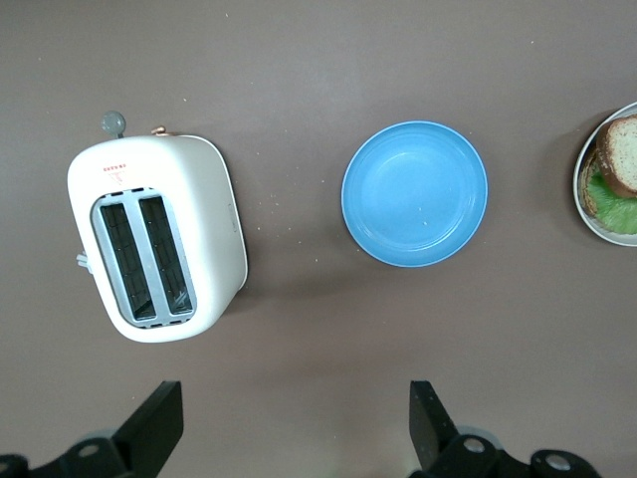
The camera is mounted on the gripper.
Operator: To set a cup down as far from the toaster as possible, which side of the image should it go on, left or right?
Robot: Right
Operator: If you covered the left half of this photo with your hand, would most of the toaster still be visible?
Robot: No
